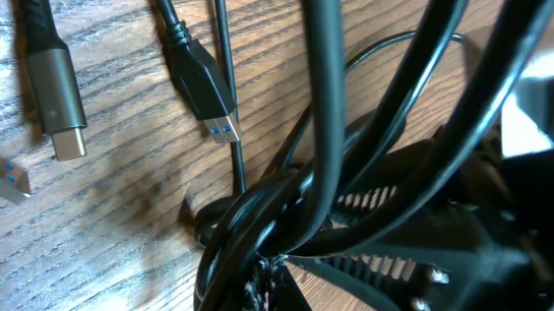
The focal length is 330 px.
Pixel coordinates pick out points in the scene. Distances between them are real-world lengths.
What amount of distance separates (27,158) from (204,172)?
6.5 cm

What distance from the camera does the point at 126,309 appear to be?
13.2 cm

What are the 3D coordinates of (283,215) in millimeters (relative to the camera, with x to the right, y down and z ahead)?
(2, 17, 92)

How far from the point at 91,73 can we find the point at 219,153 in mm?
61

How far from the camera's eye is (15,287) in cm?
10.1

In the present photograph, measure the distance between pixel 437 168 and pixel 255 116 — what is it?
10.7cm

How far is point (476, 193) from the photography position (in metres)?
0.136

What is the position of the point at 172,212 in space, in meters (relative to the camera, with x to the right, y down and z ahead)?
(-0.044, 0.024, 0.138)

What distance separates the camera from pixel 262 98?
0.160 m

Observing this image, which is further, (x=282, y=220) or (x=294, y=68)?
(x=294, y=68)

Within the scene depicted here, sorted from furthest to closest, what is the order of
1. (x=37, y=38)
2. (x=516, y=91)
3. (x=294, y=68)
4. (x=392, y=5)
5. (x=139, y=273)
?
(x=392, y=5)
(x=294, y=68)
(x=139, y=273)
(x=516, y=91)
(x=37, y=38)

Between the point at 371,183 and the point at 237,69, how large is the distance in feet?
0.280

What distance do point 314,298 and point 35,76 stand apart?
0.225 meters

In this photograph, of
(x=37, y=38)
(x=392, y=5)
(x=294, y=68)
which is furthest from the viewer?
(x=392, y=5)

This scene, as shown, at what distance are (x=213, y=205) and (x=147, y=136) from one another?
0.044 meters

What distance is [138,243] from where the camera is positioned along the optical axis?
0.426 ft

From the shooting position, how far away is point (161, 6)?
112mm

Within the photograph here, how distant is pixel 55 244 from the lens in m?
0.107

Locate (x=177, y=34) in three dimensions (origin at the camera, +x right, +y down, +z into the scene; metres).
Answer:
(-0.035, -0.043, 0.116)

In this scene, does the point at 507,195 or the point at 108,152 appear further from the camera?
the point at 507,195

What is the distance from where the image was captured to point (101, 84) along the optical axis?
10.6 cm

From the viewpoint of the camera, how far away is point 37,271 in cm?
10.5

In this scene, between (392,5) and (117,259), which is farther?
(392,5)
